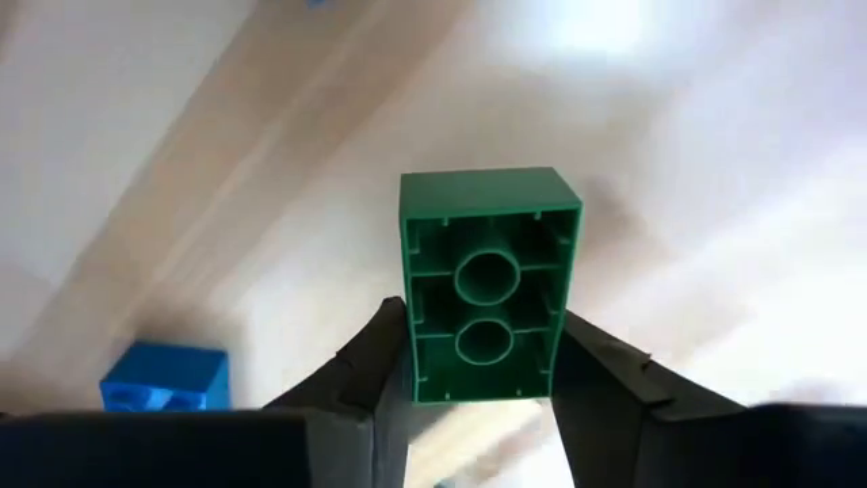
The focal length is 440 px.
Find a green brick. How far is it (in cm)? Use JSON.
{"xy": [462, 208], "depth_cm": 7.3}
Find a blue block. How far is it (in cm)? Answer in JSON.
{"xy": [167, 378], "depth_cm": 13.8}
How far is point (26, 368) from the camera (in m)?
0.150
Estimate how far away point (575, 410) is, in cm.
8.1
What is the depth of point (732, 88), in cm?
11.6
